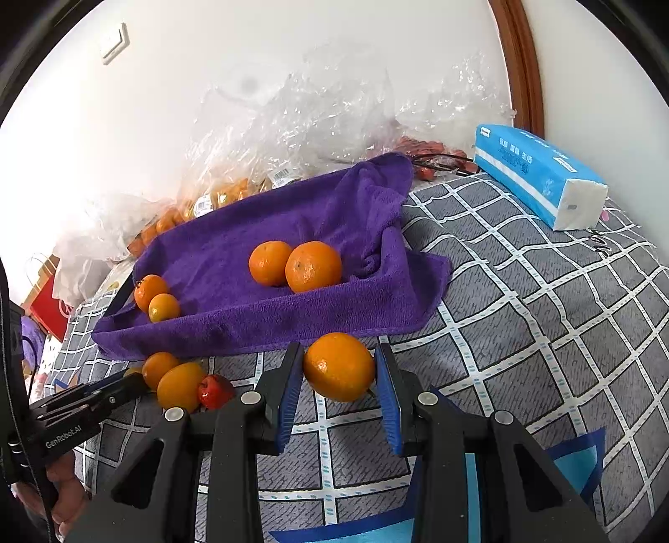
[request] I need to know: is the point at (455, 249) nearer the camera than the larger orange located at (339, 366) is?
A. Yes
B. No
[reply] B.
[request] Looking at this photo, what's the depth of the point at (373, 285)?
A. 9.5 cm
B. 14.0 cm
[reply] B.
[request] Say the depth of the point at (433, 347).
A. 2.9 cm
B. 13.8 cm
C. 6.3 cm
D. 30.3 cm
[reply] B.
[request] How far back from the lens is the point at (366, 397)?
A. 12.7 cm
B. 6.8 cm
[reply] A.
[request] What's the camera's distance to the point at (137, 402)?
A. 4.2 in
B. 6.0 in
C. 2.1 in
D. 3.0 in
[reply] B.
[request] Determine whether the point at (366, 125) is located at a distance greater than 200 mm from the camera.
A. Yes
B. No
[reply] A.
